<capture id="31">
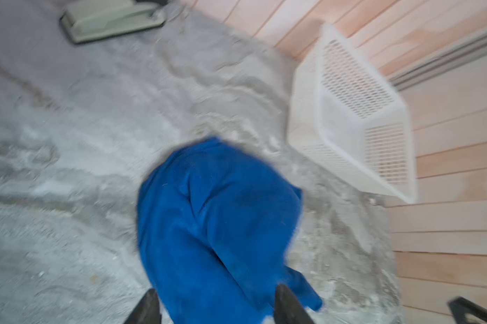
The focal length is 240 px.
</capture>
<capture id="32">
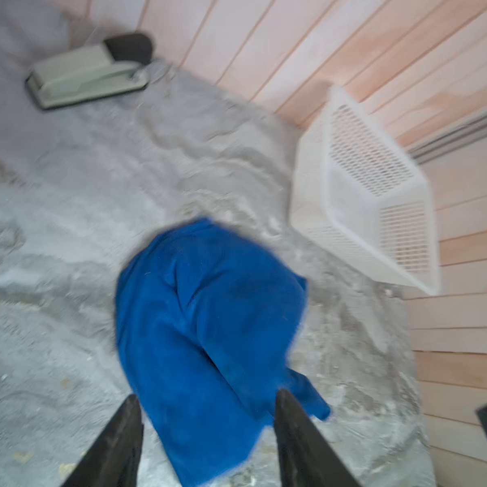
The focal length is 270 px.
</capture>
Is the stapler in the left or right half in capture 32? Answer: Left
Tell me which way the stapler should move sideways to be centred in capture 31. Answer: Right
